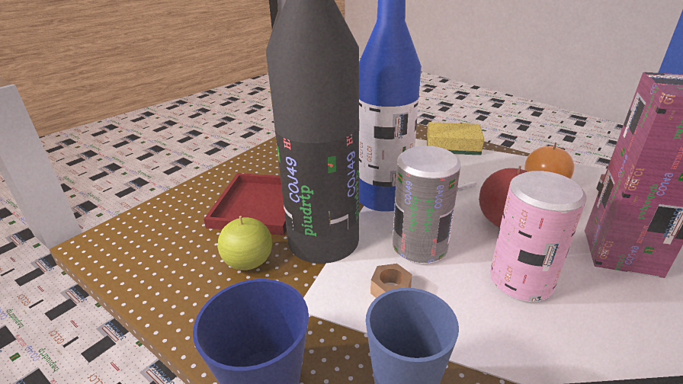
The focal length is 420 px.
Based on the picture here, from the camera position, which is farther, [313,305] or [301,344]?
[313,305]

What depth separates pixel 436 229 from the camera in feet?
1.500

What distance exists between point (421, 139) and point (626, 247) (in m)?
0.380

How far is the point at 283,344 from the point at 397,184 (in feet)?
0.647

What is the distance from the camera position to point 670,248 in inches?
17.34

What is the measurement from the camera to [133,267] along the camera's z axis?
49.5 cm

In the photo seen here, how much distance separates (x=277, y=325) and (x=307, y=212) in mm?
125

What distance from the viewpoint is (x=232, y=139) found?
8.760 ft

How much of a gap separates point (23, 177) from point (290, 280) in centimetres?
166.6

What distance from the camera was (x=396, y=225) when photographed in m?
0.480

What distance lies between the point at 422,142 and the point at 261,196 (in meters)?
0.306

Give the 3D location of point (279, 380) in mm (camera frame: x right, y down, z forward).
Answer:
(-46, 141, 316)

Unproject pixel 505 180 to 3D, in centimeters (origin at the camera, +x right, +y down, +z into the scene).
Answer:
(19.5, -1.3, 50.4)

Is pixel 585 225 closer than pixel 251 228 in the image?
No

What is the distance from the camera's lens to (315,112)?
0.390 metres

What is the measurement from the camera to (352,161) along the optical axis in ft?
1.443

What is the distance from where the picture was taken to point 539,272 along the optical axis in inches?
16.13

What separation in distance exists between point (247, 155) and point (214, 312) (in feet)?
1.359

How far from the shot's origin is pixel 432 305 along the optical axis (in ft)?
1.084

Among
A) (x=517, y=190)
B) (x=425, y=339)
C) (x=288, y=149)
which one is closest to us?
(x=425, y=339)

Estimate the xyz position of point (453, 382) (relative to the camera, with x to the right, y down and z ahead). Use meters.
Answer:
(0.096, 0.164, 0.366)

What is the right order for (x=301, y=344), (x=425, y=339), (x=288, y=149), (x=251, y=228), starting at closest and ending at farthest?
1. (x=301, y=344)
2. (x=425, y=339)
3. (x=288, y=149)
4. (x=251, y=228)

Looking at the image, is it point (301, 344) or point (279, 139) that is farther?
point (279, 139)
